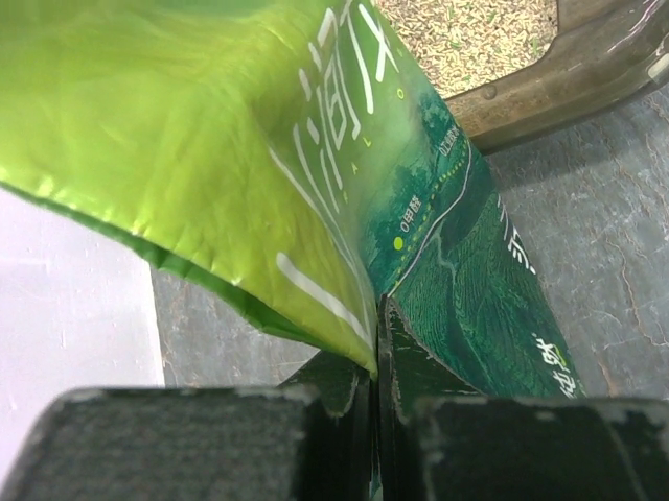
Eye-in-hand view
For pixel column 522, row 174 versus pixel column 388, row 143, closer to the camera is pixel column 388, row 143.
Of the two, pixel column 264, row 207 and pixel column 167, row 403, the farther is pixel column 264, row 207.
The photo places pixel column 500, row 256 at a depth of 0.215 m.
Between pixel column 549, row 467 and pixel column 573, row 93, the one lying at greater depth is pixel column 573, row 93.
